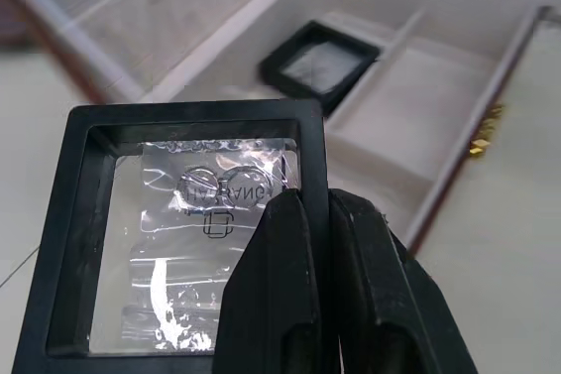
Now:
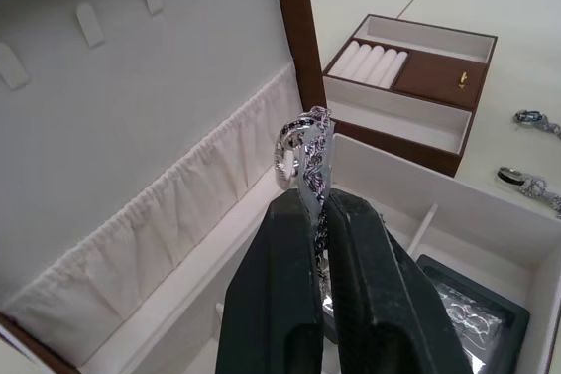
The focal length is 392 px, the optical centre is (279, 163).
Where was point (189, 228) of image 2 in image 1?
[207, 15]
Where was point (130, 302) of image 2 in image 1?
[161, 69]
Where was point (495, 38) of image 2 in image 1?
out of view
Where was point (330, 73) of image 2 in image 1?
out of view
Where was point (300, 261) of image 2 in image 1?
on the gripper
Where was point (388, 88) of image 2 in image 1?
out of view
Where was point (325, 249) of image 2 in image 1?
on the gripper
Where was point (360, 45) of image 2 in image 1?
out of view
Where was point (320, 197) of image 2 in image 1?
on the gripper
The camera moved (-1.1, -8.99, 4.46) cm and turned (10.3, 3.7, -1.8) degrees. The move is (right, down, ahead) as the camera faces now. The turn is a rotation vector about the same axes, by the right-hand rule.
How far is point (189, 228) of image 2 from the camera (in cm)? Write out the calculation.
In image 1: (207, 15)
Lens distortion: small
Without the rotation = (207, 15) rotated by (-10.3, -3.7, 1.8) degrees = (188, 87)
Disparity in y = 87 − 228 = -141 px
Pixels from centre = 87 − 163 = -76 px
Depth = (focal length × move down − pixels from centre × move ahead) ÷ disparity = (392 × (-8.99) − (-76) × 4.46) ÷ (-141) = (-3524.08 − (-338.96)) ÷ (-141) = -3185.12 ÷ (-141) = 22.6 cm
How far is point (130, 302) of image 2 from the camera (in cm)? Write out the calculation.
In image 1: (161, 69)
Lens distortion: small
Without the rotation = (161, 69) rotated by (-10.3, -3.7, 1.8) degrees = (138, 136)
Disparity in y = 136 − 302 = -166 px
Pixels from centre = 136 − 163 = -27 px
Depth = (focal length × move down − pixels from centre × move ahead) ÷ disparity = (392 × (-8.99) − (-27) × 4.46) ÷ (-166) = (-3524.08 − (-120.42)) ÷ (-166) = -3403.66 ÷ (-166) = 20.5 cm
